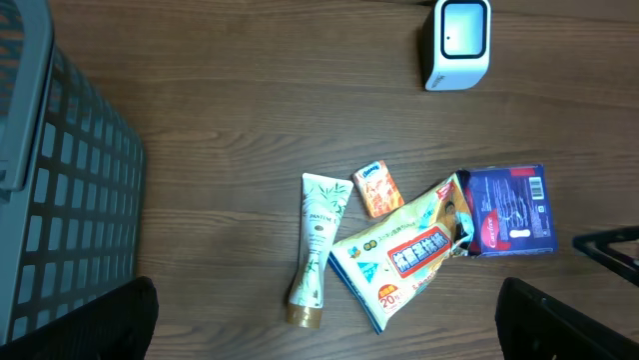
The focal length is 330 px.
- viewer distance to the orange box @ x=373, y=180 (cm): 48.4
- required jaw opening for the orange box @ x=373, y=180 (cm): 5.2
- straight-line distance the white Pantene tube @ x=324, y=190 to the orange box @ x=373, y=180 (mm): 74
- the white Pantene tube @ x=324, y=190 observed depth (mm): 483
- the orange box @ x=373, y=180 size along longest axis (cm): 7.4
